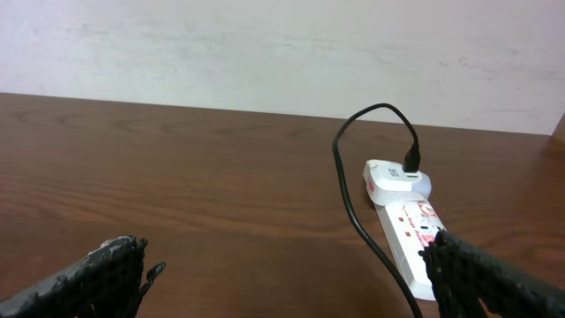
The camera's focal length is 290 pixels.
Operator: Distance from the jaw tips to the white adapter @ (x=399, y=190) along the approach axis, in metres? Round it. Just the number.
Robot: 0.21
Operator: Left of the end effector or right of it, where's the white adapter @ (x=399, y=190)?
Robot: right
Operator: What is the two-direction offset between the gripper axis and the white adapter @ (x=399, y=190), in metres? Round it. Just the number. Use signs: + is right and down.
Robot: [0.14, 0.10]
